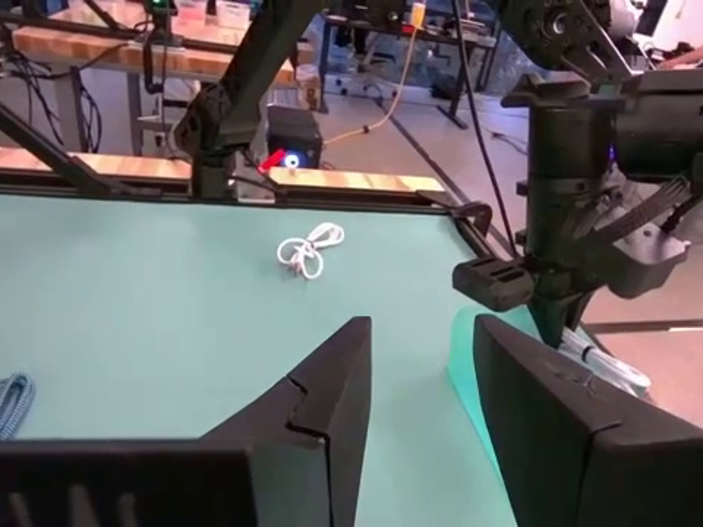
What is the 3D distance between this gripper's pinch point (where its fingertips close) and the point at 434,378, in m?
0.366

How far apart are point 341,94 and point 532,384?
474.6cm

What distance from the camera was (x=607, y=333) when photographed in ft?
6.512

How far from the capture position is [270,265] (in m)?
0.575

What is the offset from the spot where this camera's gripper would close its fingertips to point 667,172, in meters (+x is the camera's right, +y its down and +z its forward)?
(0.174, -0.074, 0.167)

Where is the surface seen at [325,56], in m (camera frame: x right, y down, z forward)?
(-0.214, -1.794, 4.131)

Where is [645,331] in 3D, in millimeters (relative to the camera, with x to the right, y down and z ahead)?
(1318, 306, 2034)

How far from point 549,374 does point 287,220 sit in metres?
0.615

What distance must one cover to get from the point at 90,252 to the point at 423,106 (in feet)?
14.856

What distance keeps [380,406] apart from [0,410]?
28.4 centimetres

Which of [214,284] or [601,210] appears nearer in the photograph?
[601,210]

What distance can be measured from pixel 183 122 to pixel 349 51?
400.5cm

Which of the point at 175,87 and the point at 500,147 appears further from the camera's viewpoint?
the point at 500,147

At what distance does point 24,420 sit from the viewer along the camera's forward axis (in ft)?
1.201

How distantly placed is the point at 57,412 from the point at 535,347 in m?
0.399

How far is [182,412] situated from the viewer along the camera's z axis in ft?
1.279

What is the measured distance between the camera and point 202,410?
39.3 cm

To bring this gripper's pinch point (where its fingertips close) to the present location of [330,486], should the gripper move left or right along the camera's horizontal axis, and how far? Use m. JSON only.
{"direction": "left", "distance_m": 0.022}

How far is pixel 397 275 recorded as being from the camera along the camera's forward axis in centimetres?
59.5

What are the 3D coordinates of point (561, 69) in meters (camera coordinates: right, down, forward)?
(0.137, -0.126, 0.298)

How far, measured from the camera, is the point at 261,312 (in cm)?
50.3

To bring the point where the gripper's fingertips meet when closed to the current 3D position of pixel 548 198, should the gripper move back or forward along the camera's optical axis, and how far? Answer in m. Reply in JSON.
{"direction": "forward", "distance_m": 0.219}

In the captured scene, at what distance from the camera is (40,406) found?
1.242 ft

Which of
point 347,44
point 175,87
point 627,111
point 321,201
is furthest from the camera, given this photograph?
point 347,44

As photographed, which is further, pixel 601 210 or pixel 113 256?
pixel 113 256

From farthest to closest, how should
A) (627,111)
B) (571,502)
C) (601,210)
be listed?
(601,210), (627,111), (571,502)

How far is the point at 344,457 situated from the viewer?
6.8 cm
